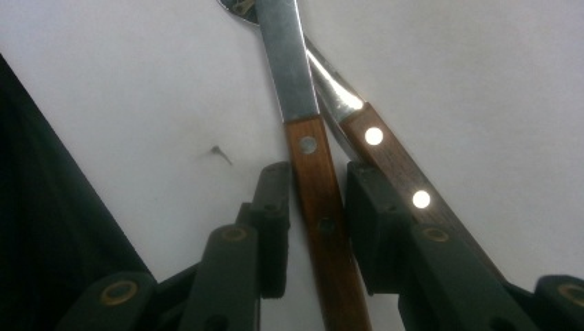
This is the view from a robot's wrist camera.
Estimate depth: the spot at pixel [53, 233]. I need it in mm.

Around 110 millimeters

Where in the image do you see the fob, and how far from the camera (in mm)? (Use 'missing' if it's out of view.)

missing

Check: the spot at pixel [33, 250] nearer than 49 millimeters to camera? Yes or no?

No

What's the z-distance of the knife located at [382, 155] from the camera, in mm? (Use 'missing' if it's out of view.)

Around 102 millimeters

